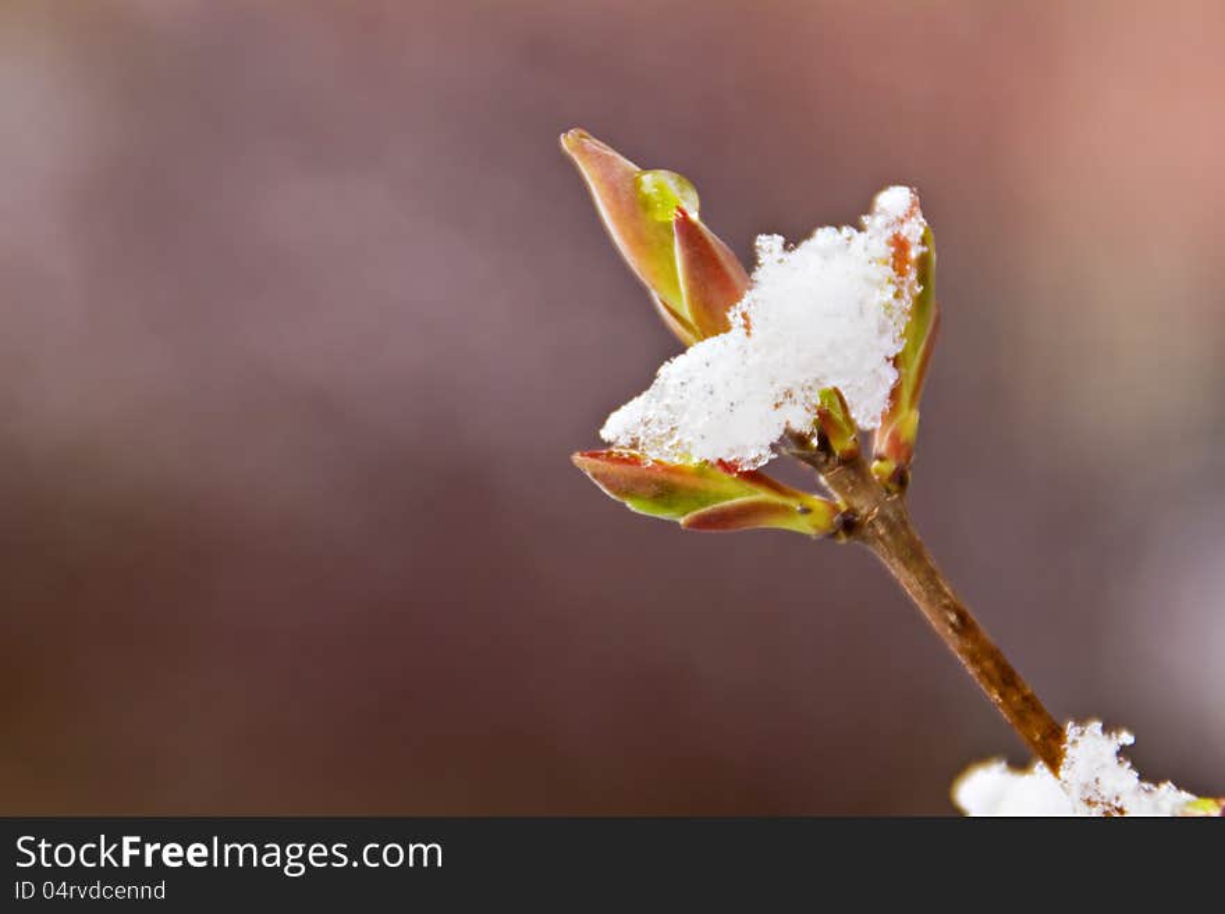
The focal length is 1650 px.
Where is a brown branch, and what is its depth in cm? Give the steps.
Location: (930, 591)
Edge pixels: (802, 436), (1061, 764)
Size in the image = sqrt((1061 - 802)^2 + (764 - 436)^2) = 418 px
Actual size: about 1.9 cm
Depth = focal length * actual size / size in the image = 1650 * 1.9 / 418 = 7.5 cm
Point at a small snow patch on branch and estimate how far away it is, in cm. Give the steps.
Location: (1073, 785)
Edge pixels: (954, 788), (1193, 796)
Size in the image = sqrt((1193 - 954)^2 + (796 - 788)^2) = 239 px
Actual size: about 1.1 cm
Depth = focal length * actual size / size in the image = 1650 * 1.1 / 239 = 7.6 cm
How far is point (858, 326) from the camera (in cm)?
7.5
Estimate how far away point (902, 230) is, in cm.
7.6
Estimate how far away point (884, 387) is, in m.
0.075
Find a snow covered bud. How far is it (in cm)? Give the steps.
Location: (915, 333)
Edge pixels: (898, 488), (912, 191)
Size in the image = sqrt((912 - 898)^2 + (488 - 191)^2) = 297 px
Actual size: about 1.4 cm
Depth = focal length * actual size / size in the image = 1650 * 1.4 / 297 = 7.8 cm
